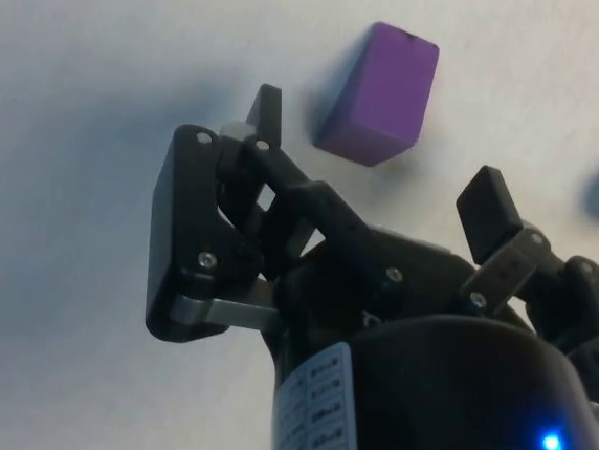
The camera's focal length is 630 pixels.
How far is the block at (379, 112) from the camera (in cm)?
25.6
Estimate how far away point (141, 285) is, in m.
0.318
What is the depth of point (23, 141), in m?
0.270
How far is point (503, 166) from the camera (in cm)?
28.4
